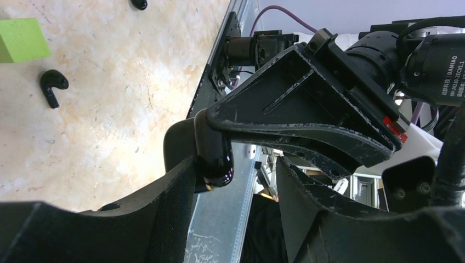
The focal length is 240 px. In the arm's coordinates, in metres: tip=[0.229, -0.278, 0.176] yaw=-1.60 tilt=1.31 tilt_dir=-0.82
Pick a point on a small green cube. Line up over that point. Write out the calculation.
Small green cube: pixel (23, 42)
Where the gripper would land: (228, 161)
Gap right in the picture: about -0.037 m
Gap up in the picture: about 0.076 m
Picture right, in the arm's axes = (cos(yaw), sin(yaw)) = (cos(-1.60), sin(-1.60)) = (-0.029, -1.000)
Picture up, in the arm's axes = (-sin(yaw), cos(yaw)) = (1.000, -0.029)
Move = gap right * picture right + gap up * picture up = -0.037 * (-0.029, -1.000) + 0.076 * (1.000, -0.029) = (0.077, 0.035) m
Goal = tip + move = (0.229, -0.278) + (0.077, 0.035) = (0.306, -0.243) m
Distance to move = sqrt(0.077^2 + 0.035^2) = 0.085 m
Lined up before moving (within 0.02 m)? 0.085 >= 0.02, so no
